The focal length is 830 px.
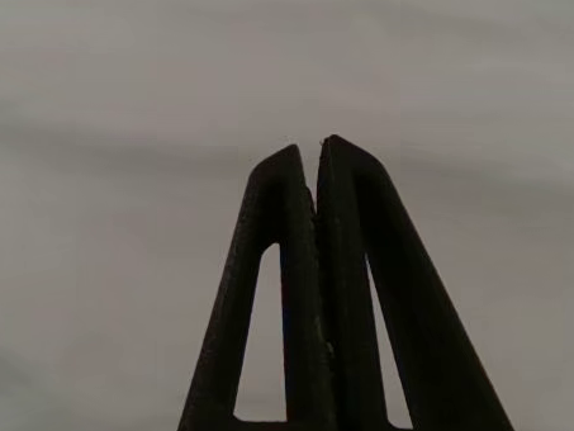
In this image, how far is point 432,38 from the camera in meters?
0.222

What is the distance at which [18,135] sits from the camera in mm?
205

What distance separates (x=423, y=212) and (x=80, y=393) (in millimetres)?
98

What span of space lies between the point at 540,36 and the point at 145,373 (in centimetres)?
13.6

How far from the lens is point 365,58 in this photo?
0.220 meters

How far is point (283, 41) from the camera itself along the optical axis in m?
0.218

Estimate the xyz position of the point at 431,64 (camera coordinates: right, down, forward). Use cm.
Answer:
(3.8, -4.0, 22.1)

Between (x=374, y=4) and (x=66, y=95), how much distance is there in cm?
8.5

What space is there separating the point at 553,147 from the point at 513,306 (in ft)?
0.141

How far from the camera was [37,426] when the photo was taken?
7.97 inches

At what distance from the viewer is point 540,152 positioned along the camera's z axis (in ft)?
0.728

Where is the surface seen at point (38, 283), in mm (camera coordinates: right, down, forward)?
(-61, 17, 201)

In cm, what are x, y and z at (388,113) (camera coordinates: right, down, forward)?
(2.6, -2.7, 21.8)

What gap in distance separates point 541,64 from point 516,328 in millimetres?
70

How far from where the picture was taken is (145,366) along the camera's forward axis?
0.670 feet

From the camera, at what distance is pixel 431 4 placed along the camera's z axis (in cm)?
22.3

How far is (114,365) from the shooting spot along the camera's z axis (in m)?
0.203
